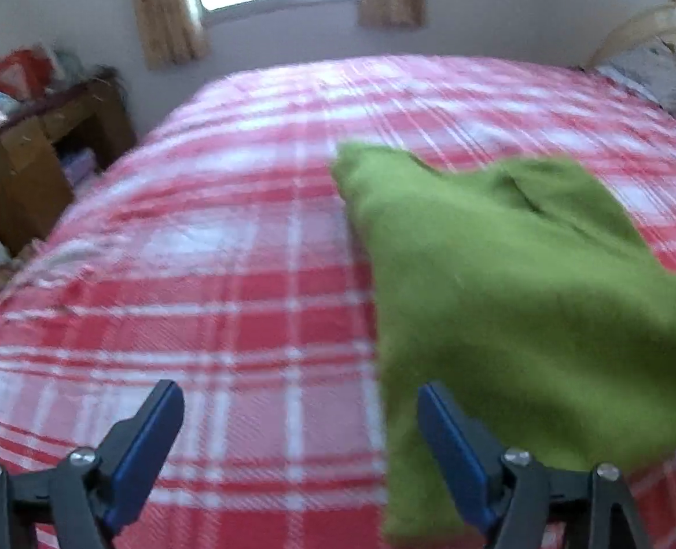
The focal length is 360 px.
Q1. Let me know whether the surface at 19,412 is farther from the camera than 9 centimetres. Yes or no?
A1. Yes.

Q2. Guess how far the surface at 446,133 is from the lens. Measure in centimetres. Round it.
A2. That's 45 centimetres.

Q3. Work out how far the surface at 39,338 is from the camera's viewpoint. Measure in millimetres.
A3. Looks like 207 millimetres.

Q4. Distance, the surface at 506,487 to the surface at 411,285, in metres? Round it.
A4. Somewhere around 0.11 metres.

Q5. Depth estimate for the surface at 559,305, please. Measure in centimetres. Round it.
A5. The surface at 559,305 sits about 14 centimetres away.

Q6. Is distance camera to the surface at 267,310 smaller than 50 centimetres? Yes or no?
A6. Yes.

